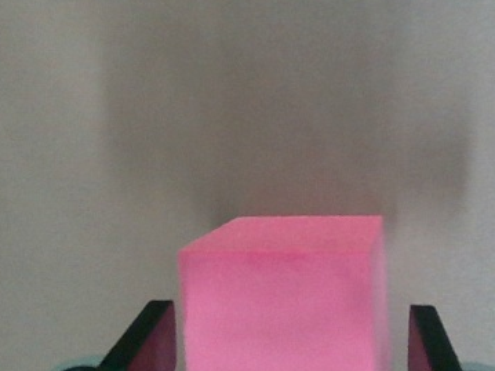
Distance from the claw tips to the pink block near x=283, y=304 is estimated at 0.014 m.
